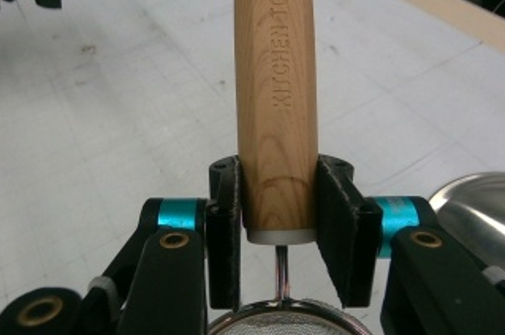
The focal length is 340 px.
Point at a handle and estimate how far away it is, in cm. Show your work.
Position in the image: (273, 3)
Endpoints: (238, 114), (316, 112)
Span in the image = √((316 - 238)² + (114 - 112)²) = 78 px
Real span ≈ 2.3 cm
Distance from the camera = focal length · real span / span in the image = 340 · 2.3 / 78 = 10.0 cm
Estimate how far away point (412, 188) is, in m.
0.239
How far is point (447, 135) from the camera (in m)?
0.267
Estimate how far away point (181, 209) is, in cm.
8.2
